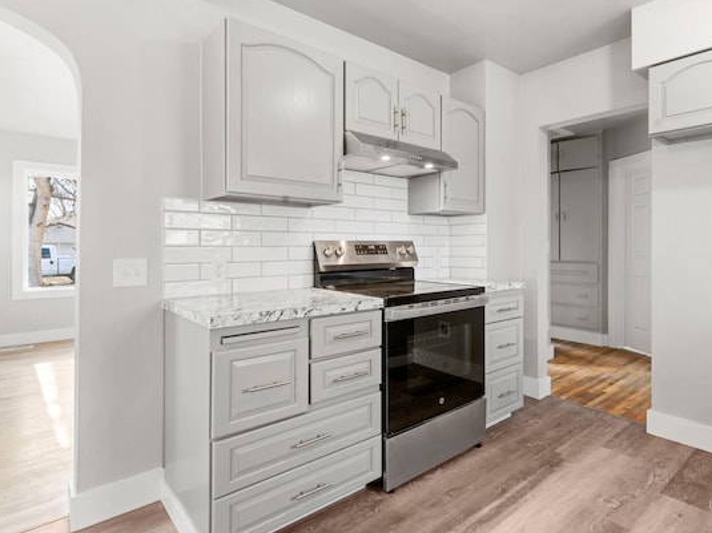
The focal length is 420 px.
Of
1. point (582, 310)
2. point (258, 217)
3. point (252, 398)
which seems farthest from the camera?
point (582, 310)

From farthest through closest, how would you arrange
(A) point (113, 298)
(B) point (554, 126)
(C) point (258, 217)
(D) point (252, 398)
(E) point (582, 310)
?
(E) point (582, 310) > (B) point (554, 126) > (C) point (258, 217) > (A) point (113, 298) > (D) point (252, 398)

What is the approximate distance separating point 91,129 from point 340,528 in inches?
81.1

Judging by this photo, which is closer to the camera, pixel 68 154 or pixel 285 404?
pixel 285 404

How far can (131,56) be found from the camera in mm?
2031

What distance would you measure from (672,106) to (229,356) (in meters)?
2.65

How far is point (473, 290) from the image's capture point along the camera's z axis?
2469 mm

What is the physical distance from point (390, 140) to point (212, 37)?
3.57 ft

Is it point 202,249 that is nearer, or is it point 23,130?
point 202,249

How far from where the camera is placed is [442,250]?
11.2 feet

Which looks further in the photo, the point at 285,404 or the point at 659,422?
the point at 659,422

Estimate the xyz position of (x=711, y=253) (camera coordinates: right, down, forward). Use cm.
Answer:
(209, -8, 236)

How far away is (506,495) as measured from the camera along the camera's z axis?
2016 mm

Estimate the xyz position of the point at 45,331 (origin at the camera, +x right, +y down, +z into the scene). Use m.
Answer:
(-3.96, 0.84, 5.66)

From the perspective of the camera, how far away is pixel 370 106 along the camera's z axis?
8.14 ft

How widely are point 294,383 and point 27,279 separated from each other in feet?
18.2

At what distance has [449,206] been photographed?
2.95 meters

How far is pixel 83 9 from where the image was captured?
1.92 metres

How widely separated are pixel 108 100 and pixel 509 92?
2823 mm

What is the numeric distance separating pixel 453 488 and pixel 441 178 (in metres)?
1.92

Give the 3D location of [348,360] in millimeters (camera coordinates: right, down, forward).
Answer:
(-33, 431, 1936)

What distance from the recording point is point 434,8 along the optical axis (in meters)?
2.51

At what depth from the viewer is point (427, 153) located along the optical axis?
2.59 metres
